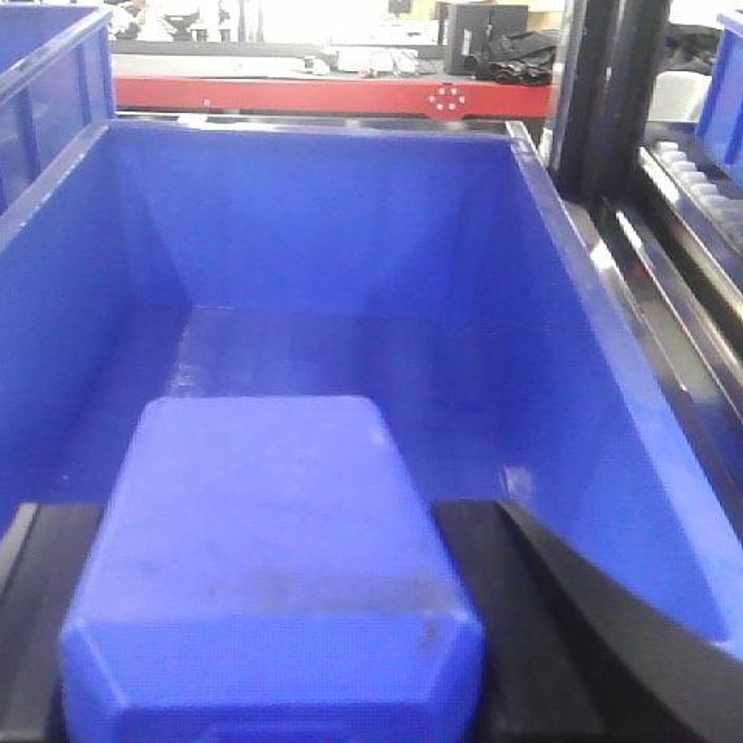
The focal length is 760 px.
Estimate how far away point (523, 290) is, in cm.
53.6
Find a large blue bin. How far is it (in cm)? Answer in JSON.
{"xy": [410, 271], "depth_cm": 68.9}
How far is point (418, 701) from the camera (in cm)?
6.5
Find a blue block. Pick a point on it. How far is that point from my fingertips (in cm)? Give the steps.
Where the fingertips would meet: pixel (267, 537), depth ≈ 12.0 cm
Blue block: pixel (273, 595), depth ≈ 7.2 cm
Forward = object depth - fingertip depth = 7.2 - 12.0 = -4.8 cm
Right of the fingertips ≈ 0.1 cm
Down from the fingertips ≈ -0.7 cm
Distance = √(forward² + right² + down²) = √((-4.8)² + 0.1² + (-0.7)²) = 4.9 cm
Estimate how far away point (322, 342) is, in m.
0.67
